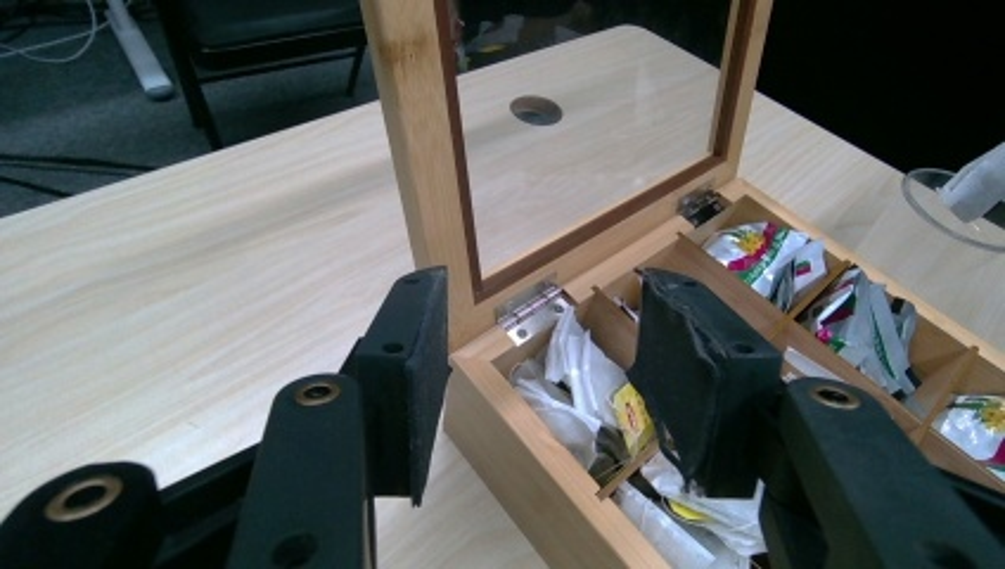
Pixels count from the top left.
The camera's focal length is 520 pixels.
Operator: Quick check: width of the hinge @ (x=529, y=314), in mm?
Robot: Approx. 18 mm.
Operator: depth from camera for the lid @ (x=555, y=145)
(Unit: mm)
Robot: Approx. 223 mm.
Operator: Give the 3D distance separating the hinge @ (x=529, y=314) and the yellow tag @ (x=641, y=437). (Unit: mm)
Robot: Approx. 72 mm.
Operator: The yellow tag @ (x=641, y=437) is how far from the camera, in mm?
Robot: Approx. 221 mm.
